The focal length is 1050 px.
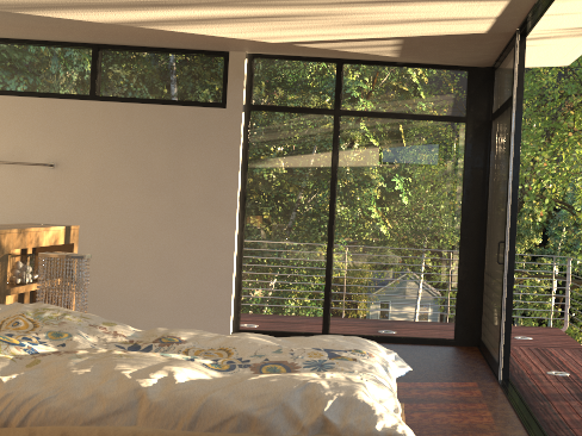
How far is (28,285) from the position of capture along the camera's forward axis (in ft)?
20.3

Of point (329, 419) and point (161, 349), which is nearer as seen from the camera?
point (329, 419)

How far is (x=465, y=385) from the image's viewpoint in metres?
7.17

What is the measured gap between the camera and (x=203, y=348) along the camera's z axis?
14.4 feet

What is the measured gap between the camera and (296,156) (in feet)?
30.8

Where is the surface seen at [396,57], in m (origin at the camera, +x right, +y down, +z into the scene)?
(0.83, -1.27, 8.28)

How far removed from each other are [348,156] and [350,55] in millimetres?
1185

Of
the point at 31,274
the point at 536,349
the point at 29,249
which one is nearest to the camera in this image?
the point at 31,274

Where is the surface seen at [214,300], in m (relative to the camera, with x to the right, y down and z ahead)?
(-0.65, 0.71, 9.35)

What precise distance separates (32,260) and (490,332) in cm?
354

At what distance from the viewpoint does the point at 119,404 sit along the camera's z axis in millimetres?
3445

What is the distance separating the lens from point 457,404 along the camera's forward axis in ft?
21.2

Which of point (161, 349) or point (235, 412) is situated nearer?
point (235, 412)

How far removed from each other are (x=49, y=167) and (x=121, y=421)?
6.31 m

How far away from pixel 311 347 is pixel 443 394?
8.07 feet

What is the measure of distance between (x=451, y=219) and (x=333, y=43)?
261cm

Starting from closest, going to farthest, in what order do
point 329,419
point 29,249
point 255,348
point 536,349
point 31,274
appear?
point 329,419, point 255,348, point 31,274, point 29,249, point 536,349

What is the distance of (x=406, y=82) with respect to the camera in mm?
9274

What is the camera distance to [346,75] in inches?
367

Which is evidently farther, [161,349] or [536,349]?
[536,349]

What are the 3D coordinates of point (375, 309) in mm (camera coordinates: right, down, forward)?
(738, 805, 9319)

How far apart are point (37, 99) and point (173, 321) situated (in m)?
2.23

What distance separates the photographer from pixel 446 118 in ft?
30.3
